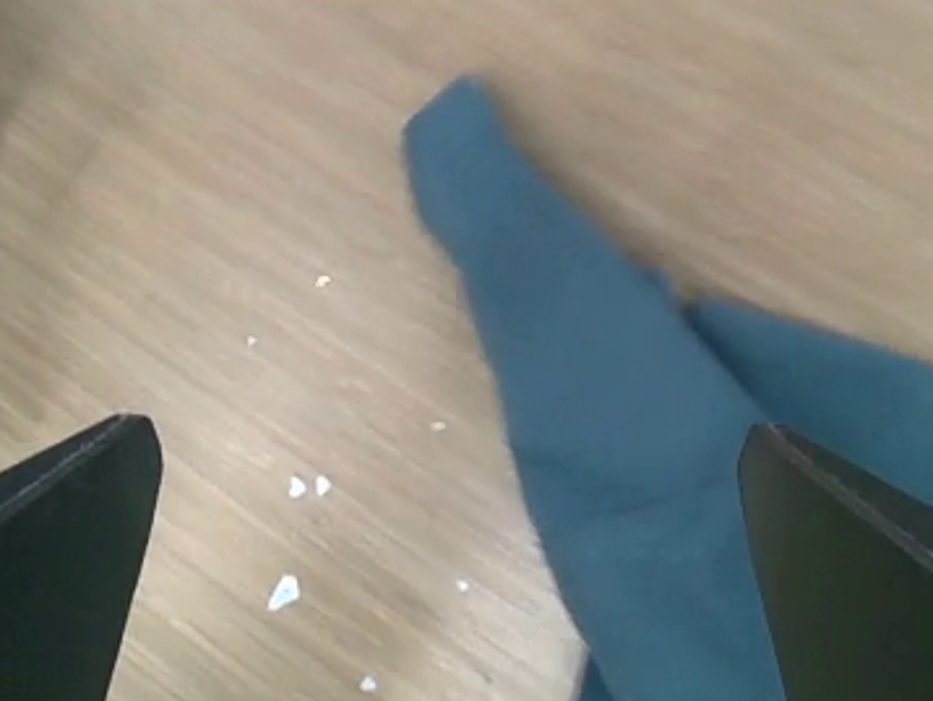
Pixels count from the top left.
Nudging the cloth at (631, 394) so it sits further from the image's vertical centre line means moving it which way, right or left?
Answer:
right
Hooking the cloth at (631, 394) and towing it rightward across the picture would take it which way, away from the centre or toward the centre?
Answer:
away from the centre
